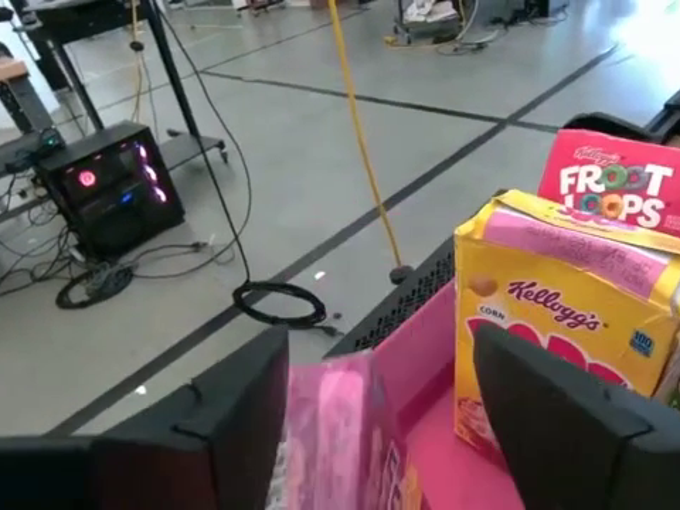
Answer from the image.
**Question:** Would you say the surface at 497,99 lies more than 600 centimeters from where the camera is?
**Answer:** nope

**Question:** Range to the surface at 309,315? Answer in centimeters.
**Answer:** 148.7

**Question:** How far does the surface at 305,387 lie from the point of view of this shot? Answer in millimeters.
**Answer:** 113

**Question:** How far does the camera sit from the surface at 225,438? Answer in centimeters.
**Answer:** 6.4

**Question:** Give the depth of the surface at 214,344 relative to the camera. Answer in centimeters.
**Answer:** 151.6

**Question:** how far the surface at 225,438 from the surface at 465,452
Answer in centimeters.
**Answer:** 18.9

